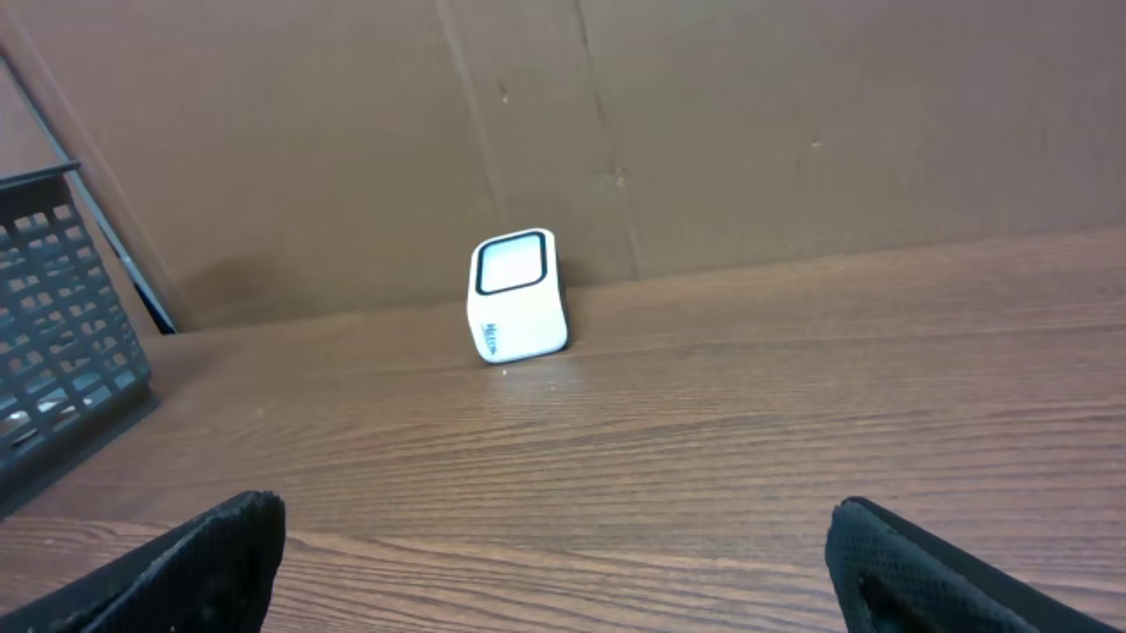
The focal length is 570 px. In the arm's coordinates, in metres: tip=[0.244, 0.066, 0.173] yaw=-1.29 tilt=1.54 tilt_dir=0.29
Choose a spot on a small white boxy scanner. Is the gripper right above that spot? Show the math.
Small white boxy scanner: at (518, 308)
Spot straight below the gripper: below the picture
Offset right in the picture ≈ -0.077 m
Offset up in the picture ≈ 0.407 m
Picture right, in the arm's axes = (cos(yaw), sin(yaw)) = (cos(-1.29), sin(-1.29)) = (0.277, -0.961)
Picture up, in the arm's axes = (-sin(yaw), cos(yaw)) = (0.961, 0.277)
Move = offset right × picture right + offset up × picture up = -0.077 × (0.277, -0.961) + 0.407 × (0.961, 0.277) = (0.370, 0.187) m
Target = tip + move = (0.244, 0.066) + (0.370, 0.187) = (0.614, 0.253) m
Length of the move = √(0.370² + 0.187²) = 0.415 m
Lined up (within 0.02 m)? 0.415 ≥ 0.02, so no
